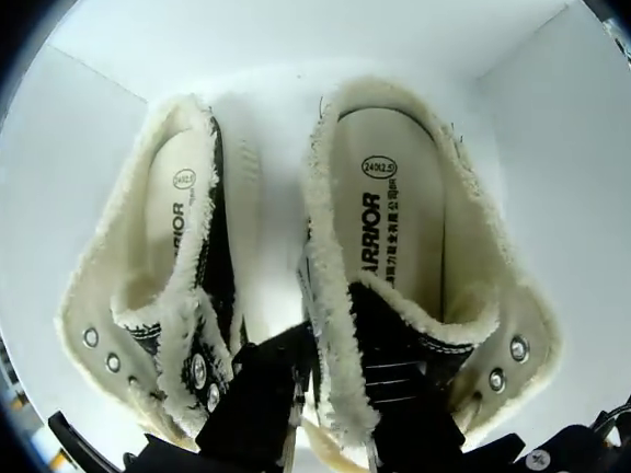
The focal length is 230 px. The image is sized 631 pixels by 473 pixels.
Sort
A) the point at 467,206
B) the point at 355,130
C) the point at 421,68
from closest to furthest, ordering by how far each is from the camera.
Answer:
the point at 467,206
the point at 355,130
the point at 421,68

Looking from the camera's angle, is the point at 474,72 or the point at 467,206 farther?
the point at 474,72

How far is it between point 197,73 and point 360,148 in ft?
0.465

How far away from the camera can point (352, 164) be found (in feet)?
0.359

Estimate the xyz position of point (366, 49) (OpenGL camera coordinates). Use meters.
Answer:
(0.033, 0.133, -0.121)

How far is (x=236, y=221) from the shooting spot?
0.460ft

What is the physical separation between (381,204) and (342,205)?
0.020 metres

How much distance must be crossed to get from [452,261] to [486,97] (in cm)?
15.2

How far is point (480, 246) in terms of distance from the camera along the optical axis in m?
0.076

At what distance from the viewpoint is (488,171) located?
5.32 inches

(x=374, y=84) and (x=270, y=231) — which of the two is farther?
(x=270, y=231)

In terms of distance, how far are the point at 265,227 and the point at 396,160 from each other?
0.279 feet

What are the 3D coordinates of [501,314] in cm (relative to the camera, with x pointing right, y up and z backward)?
(6.7, -2.8, -6.1)

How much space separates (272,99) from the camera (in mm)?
137

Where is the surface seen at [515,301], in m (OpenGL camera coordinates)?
(0.069, -0.022, -0.056)

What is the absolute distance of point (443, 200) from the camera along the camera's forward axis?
0.106 m

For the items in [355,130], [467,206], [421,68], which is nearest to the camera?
[467,206]

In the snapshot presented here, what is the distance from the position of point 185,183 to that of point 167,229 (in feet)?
0.097

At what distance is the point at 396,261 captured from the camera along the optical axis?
0.376ft

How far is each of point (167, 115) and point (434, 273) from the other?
0.174 meters

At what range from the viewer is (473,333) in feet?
0.198

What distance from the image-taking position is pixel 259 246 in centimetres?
14.2
